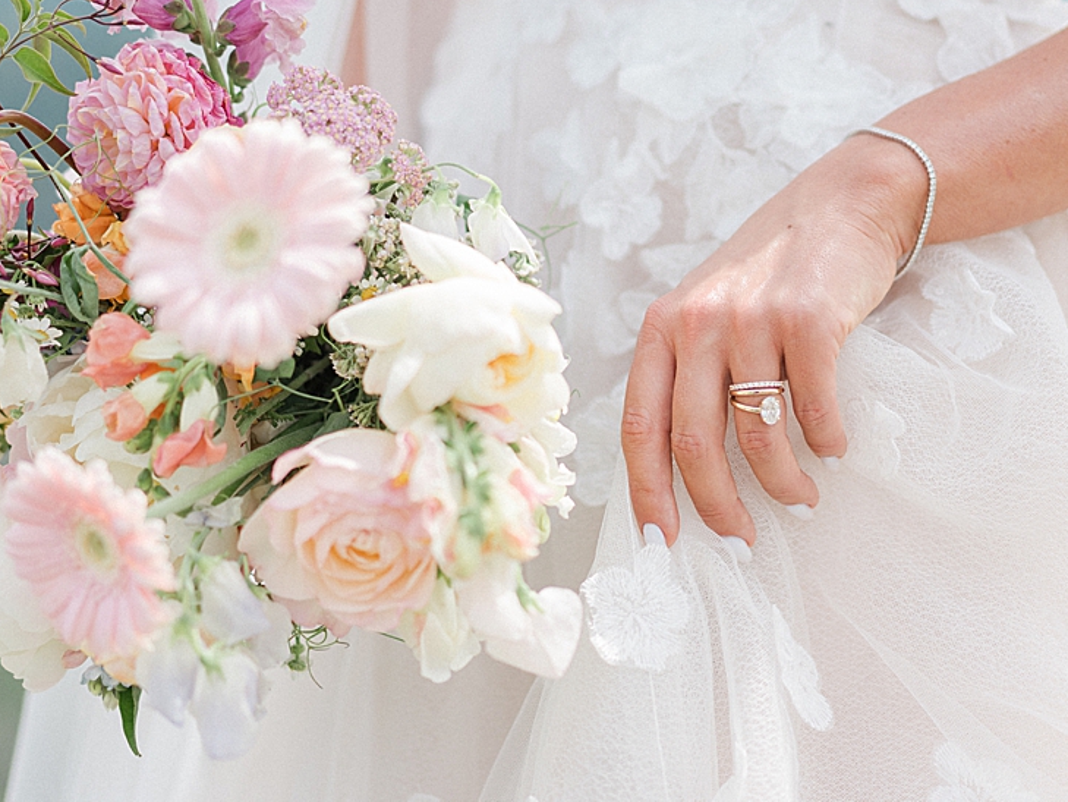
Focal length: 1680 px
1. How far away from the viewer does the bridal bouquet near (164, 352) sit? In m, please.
about 0.526 m
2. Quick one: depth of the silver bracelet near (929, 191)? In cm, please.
about 73.2 cm
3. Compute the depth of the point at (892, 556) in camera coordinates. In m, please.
about 0.696 m
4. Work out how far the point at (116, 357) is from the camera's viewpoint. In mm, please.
about 537 mm
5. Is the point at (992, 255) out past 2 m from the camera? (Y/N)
N
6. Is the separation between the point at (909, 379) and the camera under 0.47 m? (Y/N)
N
